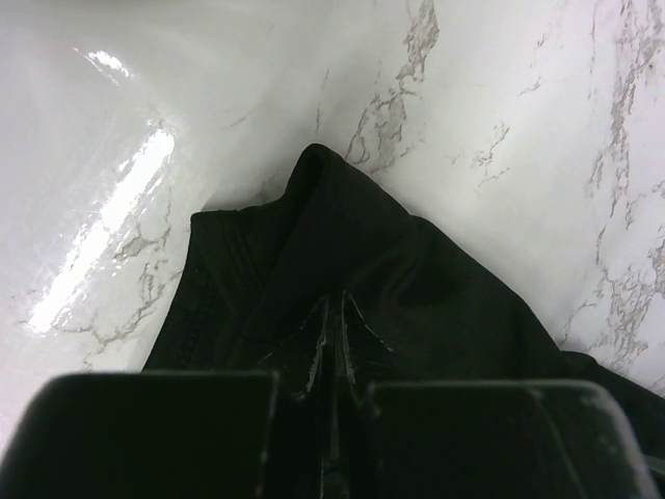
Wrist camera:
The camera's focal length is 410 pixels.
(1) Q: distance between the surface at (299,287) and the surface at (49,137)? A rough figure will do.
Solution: about 4 in
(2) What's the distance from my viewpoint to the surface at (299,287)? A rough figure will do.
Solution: about 6 in
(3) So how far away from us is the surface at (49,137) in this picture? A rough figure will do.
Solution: about 5 in
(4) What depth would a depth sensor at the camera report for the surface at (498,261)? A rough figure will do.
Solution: about 7 in
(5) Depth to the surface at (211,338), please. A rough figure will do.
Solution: about 6 in
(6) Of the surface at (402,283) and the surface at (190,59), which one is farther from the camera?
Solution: the surface at (402,283)
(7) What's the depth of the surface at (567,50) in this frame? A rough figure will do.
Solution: about 6 in
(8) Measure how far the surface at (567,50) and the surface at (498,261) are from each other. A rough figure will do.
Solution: about 3 in
